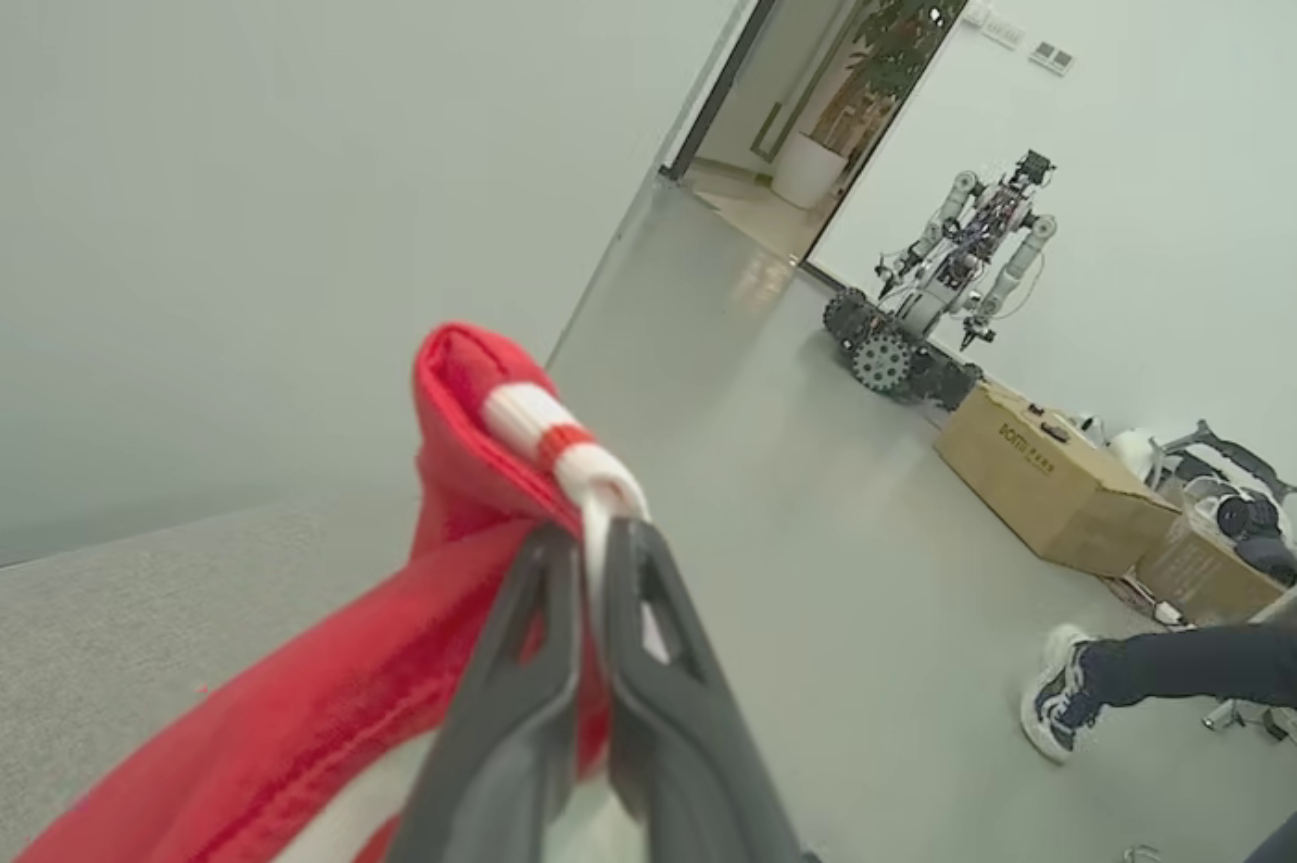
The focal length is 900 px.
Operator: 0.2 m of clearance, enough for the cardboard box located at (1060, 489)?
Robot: no
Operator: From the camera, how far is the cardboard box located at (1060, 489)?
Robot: 2.85 m, roughly.
